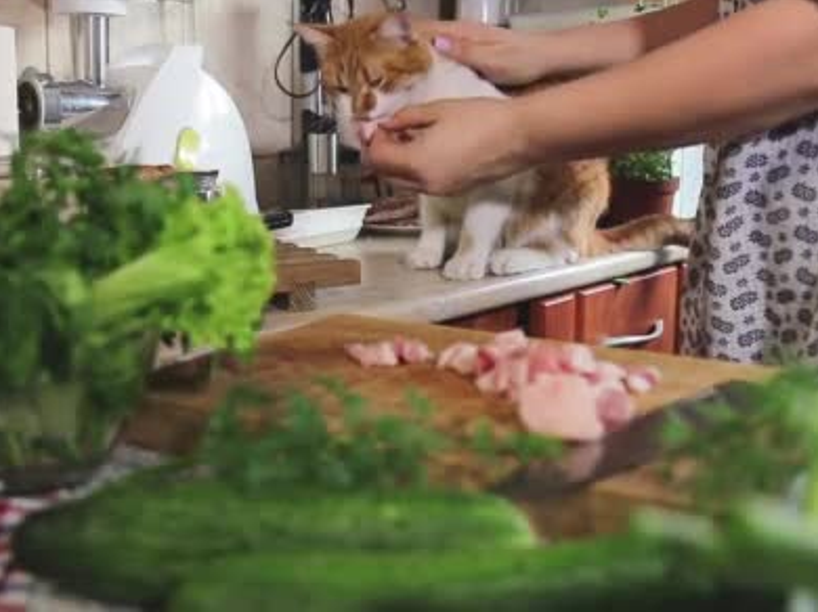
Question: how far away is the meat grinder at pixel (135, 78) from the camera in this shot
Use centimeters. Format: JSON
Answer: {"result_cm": 202.1}

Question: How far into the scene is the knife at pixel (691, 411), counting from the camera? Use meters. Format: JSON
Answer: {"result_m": 1.160}

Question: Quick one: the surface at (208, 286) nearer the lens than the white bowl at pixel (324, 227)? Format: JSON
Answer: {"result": true}

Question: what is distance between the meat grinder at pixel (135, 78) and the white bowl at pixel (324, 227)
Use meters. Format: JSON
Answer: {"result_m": 0.363}

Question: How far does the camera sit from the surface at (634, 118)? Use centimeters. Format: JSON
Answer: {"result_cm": 143.2}

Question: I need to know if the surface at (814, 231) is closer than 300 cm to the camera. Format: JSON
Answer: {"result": true}

